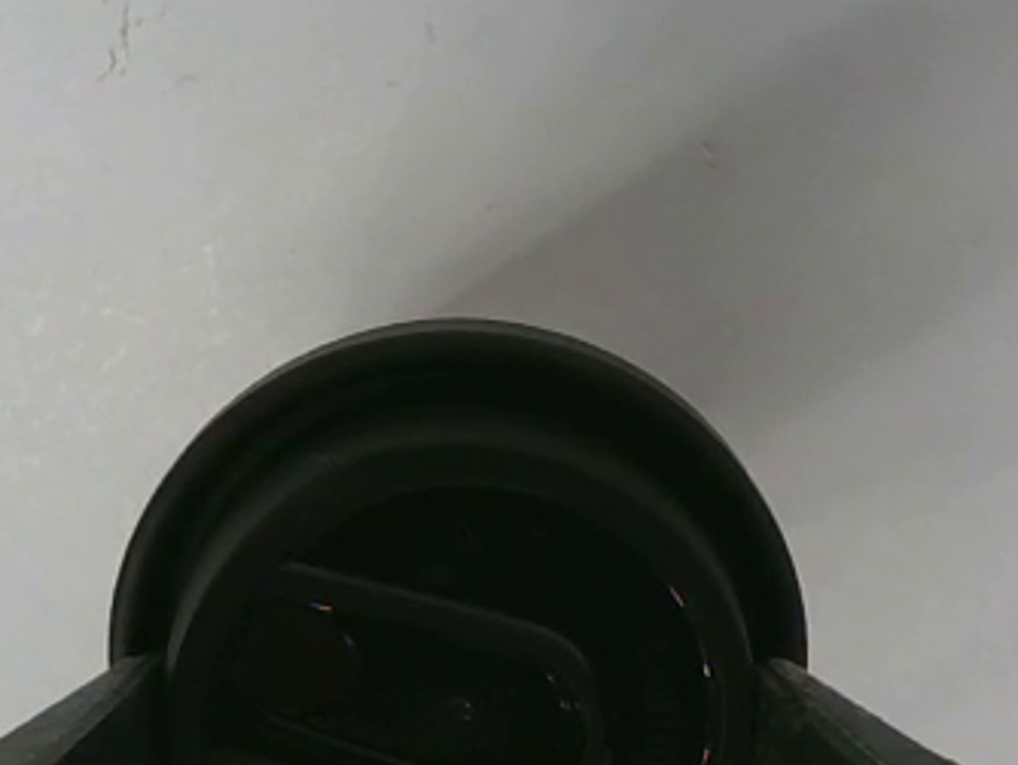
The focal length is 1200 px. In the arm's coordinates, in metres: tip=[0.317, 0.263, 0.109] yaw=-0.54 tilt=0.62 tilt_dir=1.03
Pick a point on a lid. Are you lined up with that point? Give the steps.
Lid: pixel (455, 726)
Spot straight below the gripper: (458, 682)
Gap right in the picture ≈ -0.001 m
Gap up in the picture ≈ -0.005 m
Picture right, in the arm's axes = (cos(yaw), sin(yaw)) = (cos(-0.54), sin(-0.54)) = (0.858, -0.514)
Picture up, in the arm's axes = (-sin(yaw), cos(yaw)) = (0.514, 0.858)
Move = gap right × picture right + gap up × picture up = -0.001 × (0.858, -0.514) + (-0.005) × (0.514, 0.858) = (-0.003, -0.004) m
Goal = tip + move = (0.317, 0.263) + (-0.003, -0.004) = (0.314, 0.259) m
Distance to move = √((-0.003)² + (-0.004)²) = 0.005 m
Lined up (within 0.02 m)? 0.005 < 0.02, so yes
